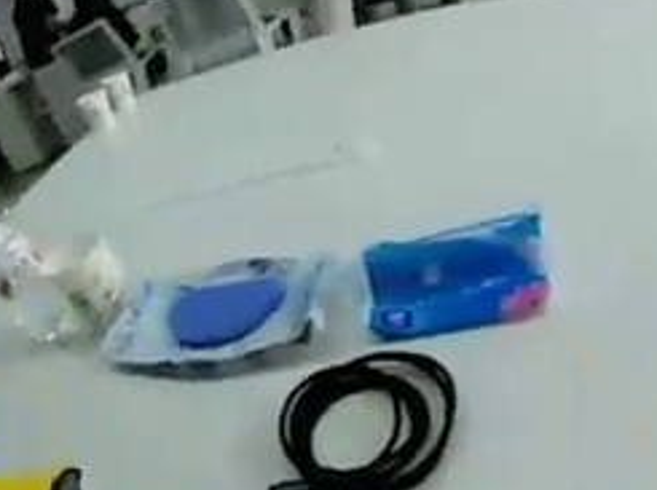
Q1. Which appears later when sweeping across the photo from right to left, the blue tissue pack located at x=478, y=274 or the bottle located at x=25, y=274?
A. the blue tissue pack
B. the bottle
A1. B

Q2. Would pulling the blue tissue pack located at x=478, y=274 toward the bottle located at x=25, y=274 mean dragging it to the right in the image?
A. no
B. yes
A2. A

